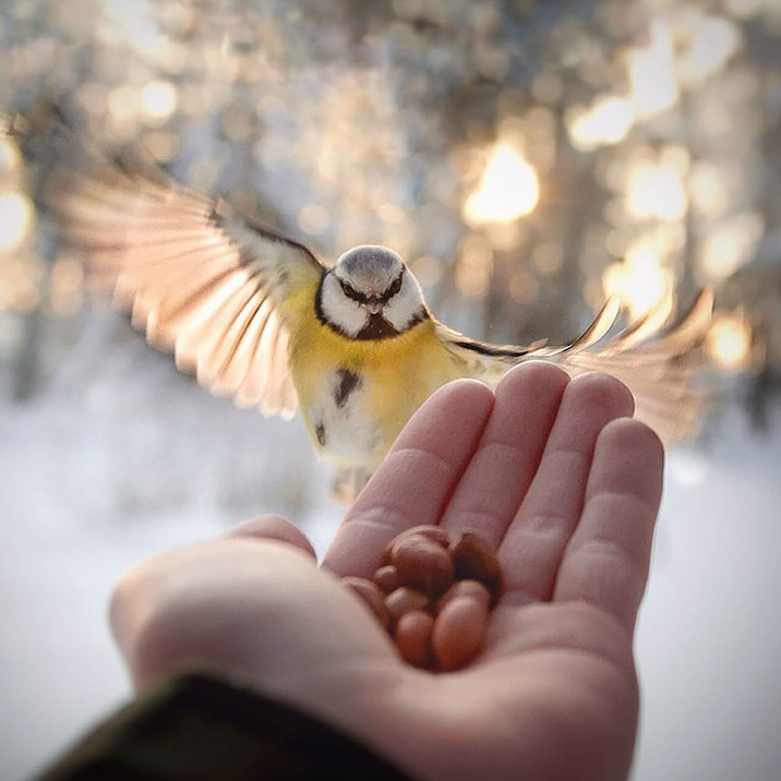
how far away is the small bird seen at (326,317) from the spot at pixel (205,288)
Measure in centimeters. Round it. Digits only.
3
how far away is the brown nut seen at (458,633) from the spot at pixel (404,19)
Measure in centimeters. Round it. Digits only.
20
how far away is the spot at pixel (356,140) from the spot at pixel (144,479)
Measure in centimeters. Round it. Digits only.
11
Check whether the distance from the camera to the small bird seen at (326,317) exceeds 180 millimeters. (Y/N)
Y.
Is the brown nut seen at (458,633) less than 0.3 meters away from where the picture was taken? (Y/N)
Y.
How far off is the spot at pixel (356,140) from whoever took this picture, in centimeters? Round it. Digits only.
34
